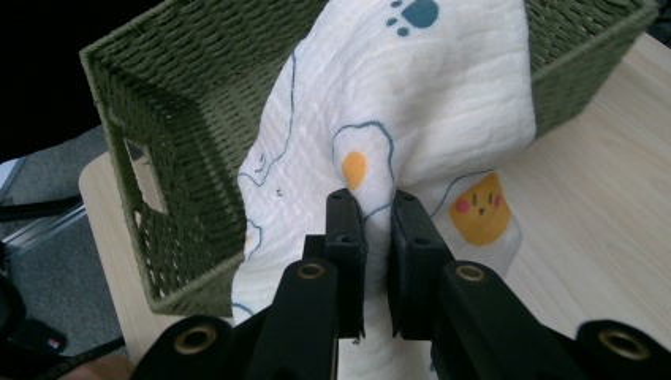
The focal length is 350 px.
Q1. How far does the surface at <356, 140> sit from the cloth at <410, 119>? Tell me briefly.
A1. It comes to 1.4 cm.

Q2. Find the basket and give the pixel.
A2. <166, 135>

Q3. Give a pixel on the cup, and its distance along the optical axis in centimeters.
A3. I can't spot any cup.

